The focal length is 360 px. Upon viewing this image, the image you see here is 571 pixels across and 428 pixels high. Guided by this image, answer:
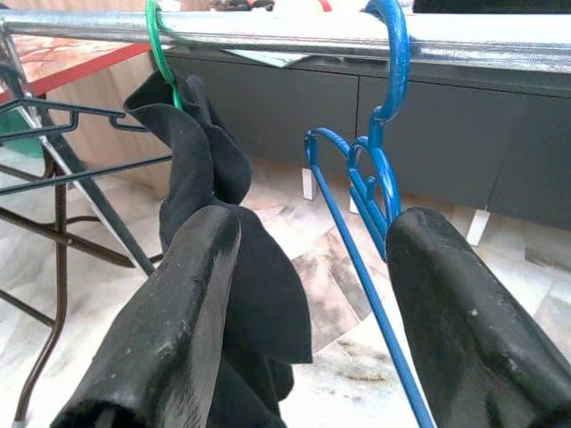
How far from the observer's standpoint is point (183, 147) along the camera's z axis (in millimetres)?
223

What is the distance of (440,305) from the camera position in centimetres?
6.9

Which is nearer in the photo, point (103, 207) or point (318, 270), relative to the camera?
point (103, 207)

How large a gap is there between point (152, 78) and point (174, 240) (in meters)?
0.18

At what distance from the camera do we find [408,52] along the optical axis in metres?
0.12

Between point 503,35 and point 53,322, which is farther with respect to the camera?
point 53,322

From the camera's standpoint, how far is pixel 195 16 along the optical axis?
0.530 ft

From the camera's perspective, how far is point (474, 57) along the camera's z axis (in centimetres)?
11.9

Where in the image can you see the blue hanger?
[375, 178]

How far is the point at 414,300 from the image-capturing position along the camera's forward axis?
0.271 ft

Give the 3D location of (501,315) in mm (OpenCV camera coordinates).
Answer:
(36, 17, 59)

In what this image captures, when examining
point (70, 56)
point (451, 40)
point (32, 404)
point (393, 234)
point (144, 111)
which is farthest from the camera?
point (32, 404)

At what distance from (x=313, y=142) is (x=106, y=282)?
1.03 meters

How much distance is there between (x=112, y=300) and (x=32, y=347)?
8.54 inches

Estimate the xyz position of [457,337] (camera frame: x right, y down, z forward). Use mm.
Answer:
(30, 22, 63)

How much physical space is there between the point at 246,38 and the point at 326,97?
2.559 ft

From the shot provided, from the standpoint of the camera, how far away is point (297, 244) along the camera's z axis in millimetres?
1123

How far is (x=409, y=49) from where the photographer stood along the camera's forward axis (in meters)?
0.12
